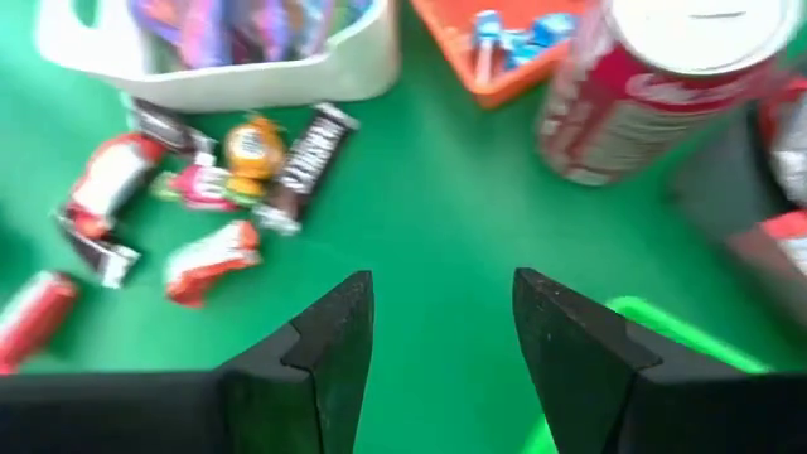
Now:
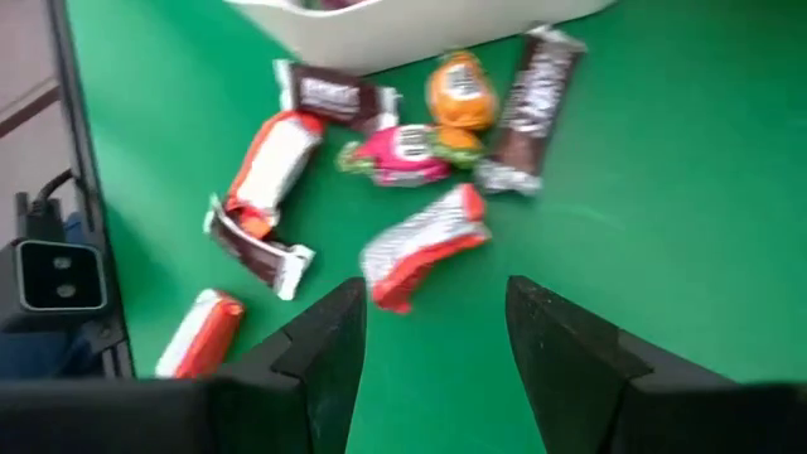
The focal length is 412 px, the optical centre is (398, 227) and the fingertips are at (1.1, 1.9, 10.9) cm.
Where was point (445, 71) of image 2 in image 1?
[239, 132]
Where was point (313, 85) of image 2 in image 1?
[147, 118]
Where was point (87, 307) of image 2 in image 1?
out of view
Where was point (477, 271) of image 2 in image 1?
[249, 285]
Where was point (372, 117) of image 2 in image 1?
[191, 152]
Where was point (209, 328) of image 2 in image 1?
[42, 304]
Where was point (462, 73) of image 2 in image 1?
[250, 137]
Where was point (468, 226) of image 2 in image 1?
[241, 252]
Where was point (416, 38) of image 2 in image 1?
[231, 99]
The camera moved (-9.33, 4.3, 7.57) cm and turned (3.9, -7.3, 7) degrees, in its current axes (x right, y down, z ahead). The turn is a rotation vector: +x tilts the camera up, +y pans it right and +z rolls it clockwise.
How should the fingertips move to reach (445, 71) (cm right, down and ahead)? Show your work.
In image 1: (239, 132)
Lens distortion: small
Corrected for the turn = (239, 132) rotated by (-3.9, 7.3, -7) degrees = (290, 180)
Disparity in x = 290 - 445 = -155 px
Pixels from centre = 290 - 398 = -108 px
Depth = (focal length * move right - pixels from centre * move ahead) / disparity = (412 * (-9.33) - (-108) * 7.57) / (-155) = (-3843.96 - (-817.56)) / (-155) = -3026.4 / (-155) = 19.5 cm
Right of the camera = (x - centre x) * depth / focal length = (445 - 398) * 19.5 / 412 = 2.2 cm
Down from the camera = (y - centre y) * depth / focal length = (71 - 227) * 19.5 / 412 = -7.4 cm
Offset = (right, down, depth) - fingertips = (2.2, -7.4, 19.5) - (1.1, 1.9, 10.9) = (1.1, -9.3, 8.6) cm
If I closed now, would that point be between the fingertips? no
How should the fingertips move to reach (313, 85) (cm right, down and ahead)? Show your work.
In image 1: (147, 118)
Lens distortion: small
Corrected for the turn = (147, 118) rotated by (-3.9, 7.3, -7) degrees = (208, 179)
Disparity in x = 208 - 313 = -105 px
Pixels from centre = 208 - 398 = -190 px
Depth = (focal length * move right - pixels from centre * move ahead) / disparity = (412 * (-9.33) - (-190) * 7.57) / (-105) = (-3843.96 - (-1438.3)) / (-105) = -2405.66 / (-105) = 22.9 cm
Right of the camera = (x - centre x) * depth / focal length = (313 - 398) * 22.9 / 412 = -4.7 cm
Down from the camera = (y - centre y) * depth / focal length = (85 - 227) * 22.9 / 412 = -7.9 cm
Offset = (right, down, depth) - fingertips = (-4.7, -7.9, 22.9) - (1.1, 1.9, 10.9) = (-5.8, -9.8, 12.0) cm
If I closed now, would that point be between the fingertips? no
